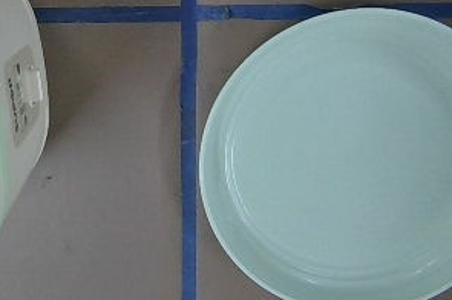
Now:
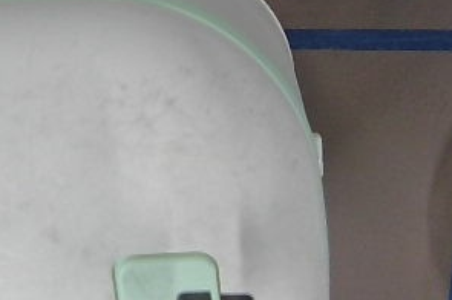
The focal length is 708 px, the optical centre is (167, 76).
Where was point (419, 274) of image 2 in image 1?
[157, 197]
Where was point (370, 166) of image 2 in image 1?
[113, 112]
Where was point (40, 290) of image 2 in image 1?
out of view
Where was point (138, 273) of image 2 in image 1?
out of view
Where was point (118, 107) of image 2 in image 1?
out of view
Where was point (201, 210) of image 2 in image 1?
out of view
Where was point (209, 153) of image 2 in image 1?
out of view
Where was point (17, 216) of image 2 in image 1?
out of view
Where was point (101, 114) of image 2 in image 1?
out of view
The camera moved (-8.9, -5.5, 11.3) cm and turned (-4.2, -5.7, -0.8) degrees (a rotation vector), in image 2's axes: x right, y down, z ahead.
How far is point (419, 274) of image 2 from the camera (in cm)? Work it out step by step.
In image 1: (157, 197)
Lens distortion: small
Without the rotation = (157, 197) rotated by (4.2, 5.7, 0.8) degrees = (226, 145)
Disparity in x = 226 - 419 = -193 px
Pixels from centre = 226 - 167 = 59 px
Depth = (focal length * move right - pixels from centre * move ahead) / disparity = (708 * (-8.9) - 59 * 11.3) / (-193) = (-6301.2 - 666.7) / (-193) = -6967.9 / (-193) = 36.1 cm
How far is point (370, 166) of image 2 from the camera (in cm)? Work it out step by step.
In image 1: (113, 112)
Lens distortion: small
Without the rotation = (113, 112) rotated by (4.2, 5.7, 0.8) degrees = (183, 60)
Disparity in x = 183 - 370 = -187 px
Pixels from centre = 183 - 167 = 16 px
Depth = (focal length * move right - pixels from centre * move ahead) / disparity = (708 * (-8.9) - 16 * 11.3) / (-187) = (-6301.2 - 180.8) / (-187) = -6482 / (-187) = 34.7 cm
